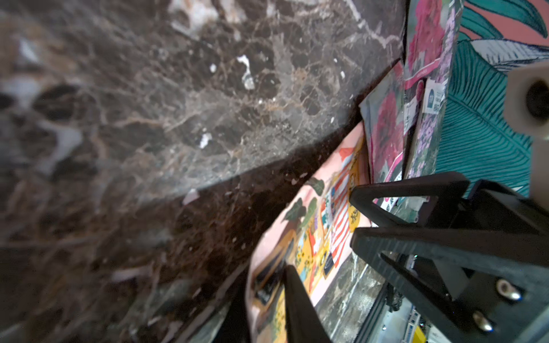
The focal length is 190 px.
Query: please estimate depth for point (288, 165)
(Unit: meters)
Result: 0.104 m
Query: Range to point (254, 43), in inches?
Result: 3.1 in
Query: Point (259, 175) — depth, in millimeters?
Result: 91 mm
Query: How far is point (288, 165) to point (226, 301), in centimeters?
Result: 6.8 cm
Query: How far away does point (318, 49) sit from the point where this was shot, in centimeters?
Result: 10.5 cm
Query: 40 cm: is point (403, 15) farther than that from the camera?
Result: no
